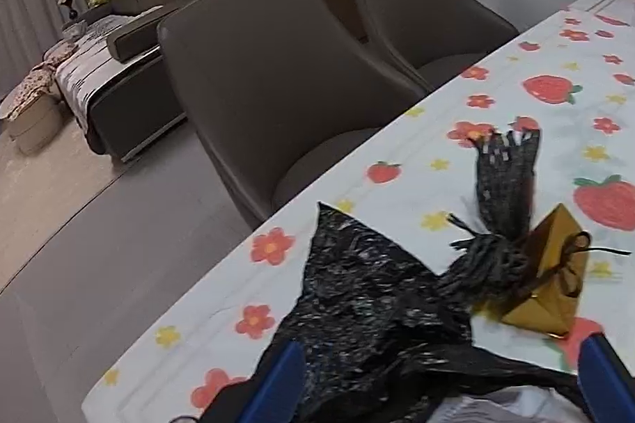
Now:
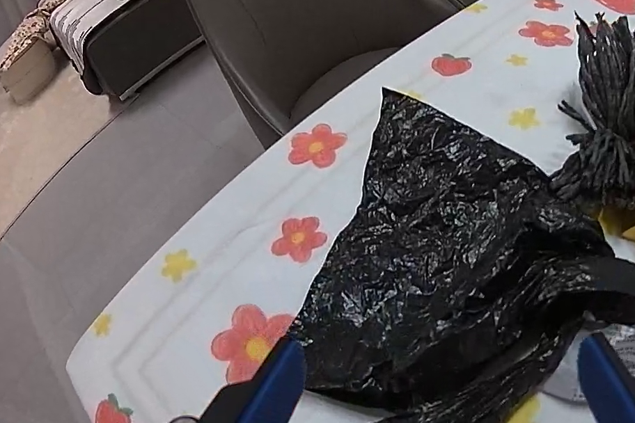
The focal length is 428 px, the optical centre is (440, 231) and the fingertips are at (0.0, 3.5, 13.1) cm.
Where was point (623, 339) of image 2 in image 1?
[466, 406]
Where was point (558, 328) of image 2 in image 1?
[425, 394]
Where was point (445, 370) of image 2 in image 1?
[334, 421]
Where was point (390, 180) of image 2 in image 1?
[321, 278]
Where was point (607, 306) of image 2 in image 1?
[458, 381]
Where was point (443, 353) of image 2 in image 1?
[334, 409]
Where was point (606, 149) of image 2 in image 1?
[485, 251]
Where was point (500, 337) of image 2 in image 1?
[372, 400]
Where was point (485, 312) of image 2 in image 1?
[361, 382]
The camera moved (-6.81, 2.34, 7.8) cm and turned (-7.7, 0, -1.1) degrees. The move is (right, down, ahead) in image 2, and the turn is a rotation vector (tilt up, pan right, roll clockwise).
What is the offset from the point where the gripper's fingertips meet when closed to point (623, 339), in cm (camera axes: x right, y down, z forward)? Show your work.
Same point in image 1: (466, 406)
Lens distortion: too large to triangulate
Depth by eye ≈ 17.6 cm
Right of the camera ≈ 8.2 cm
Down from the camera ≈ 4.9 cm
Offset = (right, down, depth) − fingertips = (8.2, 4.9, 17.6) − (0.0, 3.5, 13.1) = (8.2, 1.4, 4.5) cm
Between the fingers? no
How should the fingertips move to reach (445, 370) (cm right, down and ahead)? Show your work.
Same point in image 1: (334, 421)
Lens distortion: too large to triangulate
Depth by eye ≈ 17.0 cm
Right of the camera ≈ 0.2 cm
Down from the camera ≈ 5.7 cm
Offset = (right, down, depth) − fingertips = (0.2, 5.7, 17.0) − (0.0, 3.5, 13.1) = (0.2, 2.2, 3.9) cm
Between the fingers? no
